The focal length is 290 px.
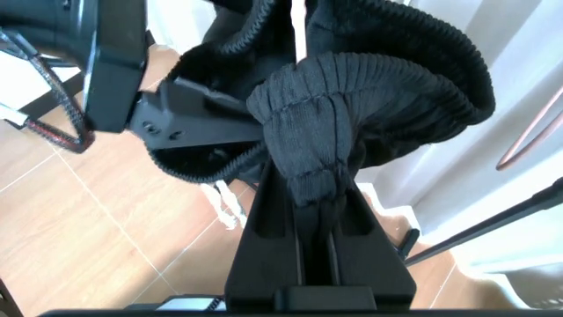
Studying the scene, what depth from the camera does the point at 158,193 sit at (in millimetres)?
1231

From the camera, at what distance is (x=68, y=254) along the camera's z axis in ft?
3.592

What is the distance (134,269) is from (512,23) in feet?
4.240

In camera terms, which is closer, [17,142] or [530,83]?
[530,83]

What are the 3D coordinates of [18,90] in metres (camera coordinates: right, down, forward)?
(-1.186, -0.311, 1.267)

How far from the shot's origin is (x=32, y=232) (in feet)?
3.729

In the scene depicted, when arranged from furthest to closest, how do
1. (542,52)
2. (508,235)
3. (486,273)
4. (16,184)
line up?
1. (16,184)
2. (486,273)
3. (508,235)
4. (542,52)

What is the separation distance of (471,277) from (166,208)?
1.246m

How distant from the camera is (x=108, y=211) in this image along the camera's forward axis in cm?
118.3

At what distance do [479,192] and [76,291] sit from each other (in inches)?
54.24

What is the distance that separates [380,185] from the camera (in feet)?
3.730

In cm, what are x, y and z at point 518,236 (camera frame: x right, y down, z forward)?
(69.1, 22.5, 81.1)

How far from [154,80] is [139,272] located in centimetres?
102.9

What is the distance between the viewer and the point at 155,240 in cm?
112.7

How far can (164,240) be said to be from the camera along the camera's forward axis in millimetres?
1130

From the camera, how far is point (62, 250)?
1102mm

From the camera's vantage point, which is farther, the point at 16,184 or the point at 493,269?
the point at 16,184

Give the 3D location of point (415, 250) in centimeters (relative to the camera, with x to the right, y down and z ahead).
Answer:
(53.4, 36.2, 110.9)

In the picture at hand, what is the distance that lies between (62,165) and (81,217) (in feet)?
0.973

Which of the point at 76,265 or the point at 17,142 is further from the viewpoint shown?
the point at 17,142

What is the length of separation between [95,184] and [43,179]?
24.3 cm

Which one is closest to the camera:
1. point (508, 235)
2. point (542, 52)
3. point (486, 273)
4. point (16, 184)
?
point (542, 52)

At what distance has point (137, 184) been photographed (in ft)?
4.094
